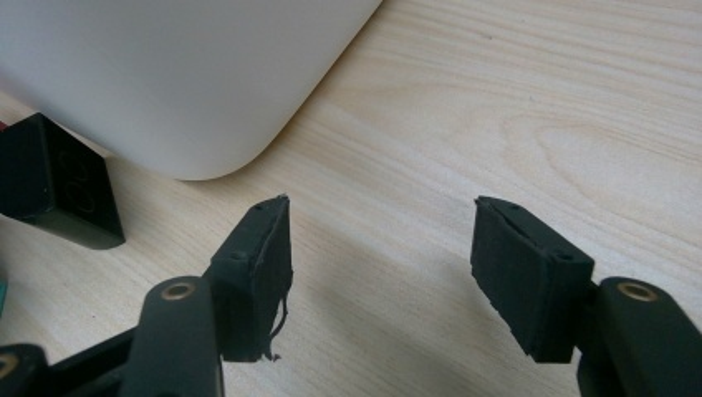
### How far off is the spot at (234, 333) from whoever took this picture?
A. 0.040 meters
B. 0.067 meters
B

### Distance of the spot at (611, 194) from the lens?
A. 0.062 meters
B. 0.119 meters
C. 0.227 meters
B

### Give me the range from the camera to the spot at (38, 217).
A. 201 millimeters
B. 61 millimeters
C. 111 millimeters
C

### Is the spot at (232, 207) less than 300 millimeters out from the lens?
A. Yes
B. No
A

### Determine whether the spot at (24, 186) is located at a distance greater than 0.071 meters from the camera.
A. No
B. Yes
B

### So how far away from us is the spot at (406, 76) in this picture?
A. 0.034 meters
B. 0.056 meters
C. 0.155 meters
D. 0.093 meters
C

